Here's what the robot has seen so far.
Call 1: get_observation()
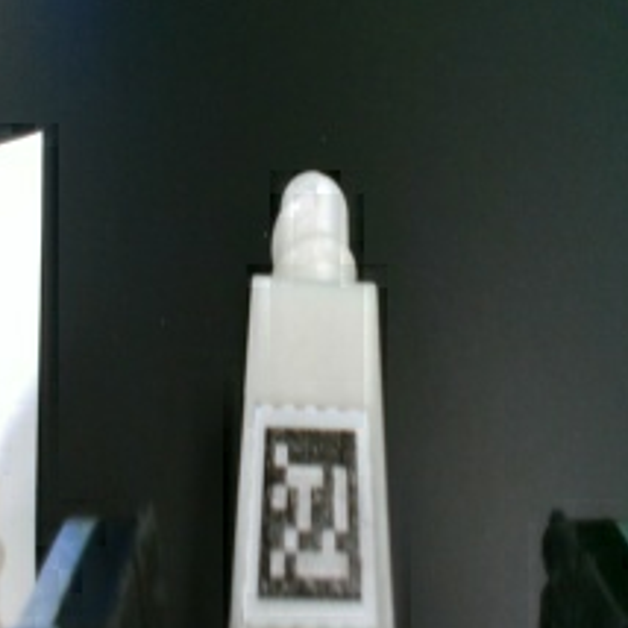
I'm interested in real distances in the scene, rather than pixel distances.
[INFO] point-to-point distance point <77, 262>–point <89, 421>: 3.4 cm
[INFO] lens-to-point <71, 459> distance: 12.8 cm
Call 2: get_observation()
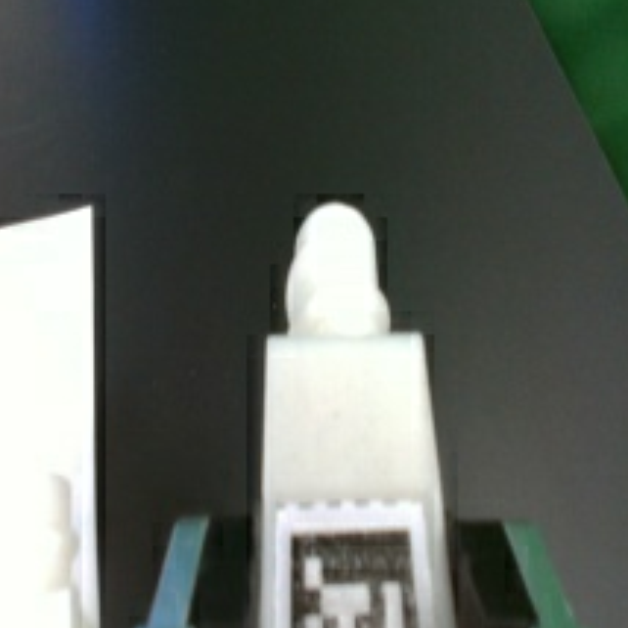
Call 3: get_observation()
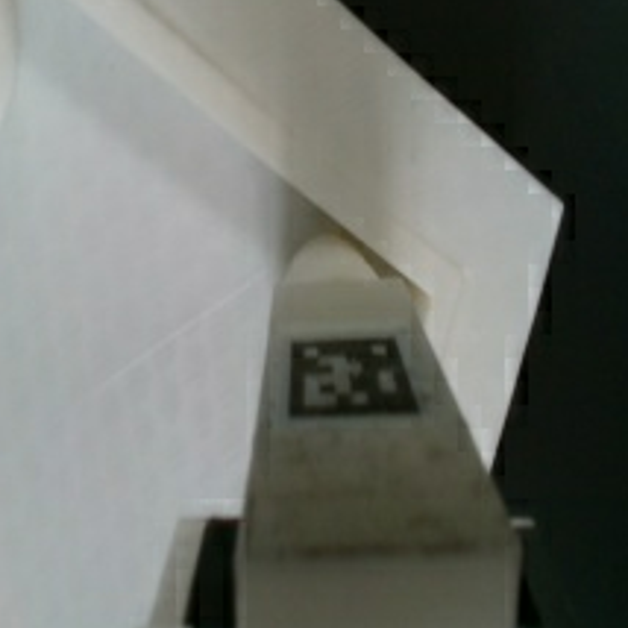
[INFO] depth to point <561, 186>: 14.7 cm
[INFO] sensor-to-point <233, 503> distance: 15.1 cm
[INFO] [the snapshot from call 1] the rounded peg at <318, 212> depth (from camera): 12.8 cm
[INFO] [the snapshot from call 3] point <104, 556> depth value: 15.0 cm
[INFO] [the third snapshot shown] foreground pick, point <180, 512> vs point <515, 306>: Point <515, 306>
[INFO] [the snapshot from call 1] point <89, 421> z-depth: 13.2 cm
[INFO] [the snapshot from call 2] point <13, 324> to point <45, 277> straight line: 1.5 cm
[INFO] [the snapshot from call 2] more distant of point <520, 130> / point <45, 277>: Point <520, 130>
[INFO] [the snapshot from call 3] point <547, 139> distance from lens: 14.5 cm
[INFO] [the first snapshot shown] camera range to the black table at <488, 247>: 15.8 cm
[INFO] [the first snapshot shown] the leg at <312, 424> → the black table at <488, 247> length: 8.8 cm
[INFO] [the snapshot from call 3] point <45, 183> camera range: 13.6 cm
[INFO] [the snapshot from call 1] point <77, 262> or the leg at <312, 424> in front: The leg at <312, 424>
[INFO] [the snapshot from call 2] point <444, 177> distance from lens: 22.6 cm
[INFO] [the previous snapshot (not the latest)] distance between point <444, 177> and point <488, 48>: 7.2 cm
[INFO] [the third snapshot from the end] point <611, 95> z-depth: 18.7 cm
